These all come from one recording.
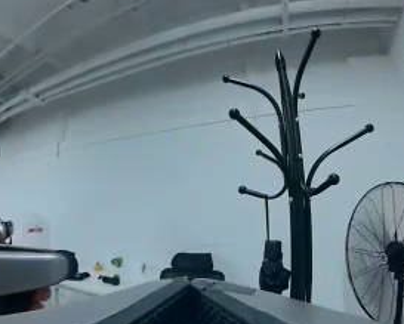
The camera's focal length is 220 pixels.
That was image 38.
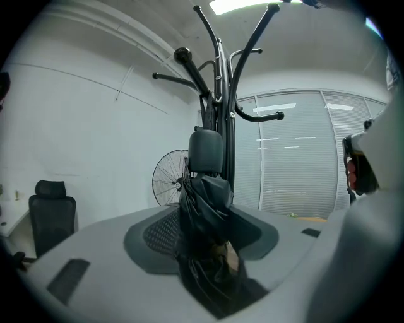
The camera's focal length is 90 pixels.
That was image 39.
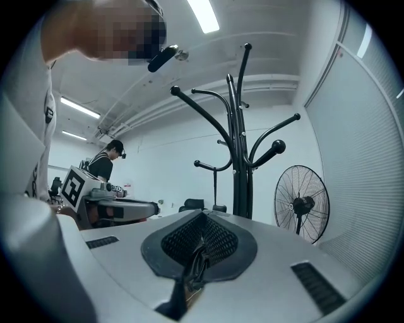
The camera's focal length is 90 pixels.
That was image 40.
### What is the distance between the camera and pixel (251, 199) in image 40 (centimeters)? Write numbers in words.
twenty-two centimetres

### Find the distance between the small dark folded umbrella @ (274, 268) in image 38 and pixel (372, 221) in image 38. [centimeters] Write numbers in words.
ninety-six centimetres

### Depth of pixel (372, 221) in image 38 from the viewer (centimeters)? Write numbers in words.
one hundred three centimetres

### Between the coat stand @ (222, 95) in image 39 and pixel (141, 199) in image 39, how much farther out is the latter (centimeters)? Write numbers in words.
ninety-two centimetres

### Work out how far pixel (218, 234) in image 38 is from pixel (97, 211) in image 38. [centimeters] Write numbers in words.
one hundred twenty-seven centimetres

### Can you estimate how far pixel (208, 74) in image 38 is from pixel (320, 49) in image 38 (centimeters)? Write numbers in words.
one hundred eleven centimetres

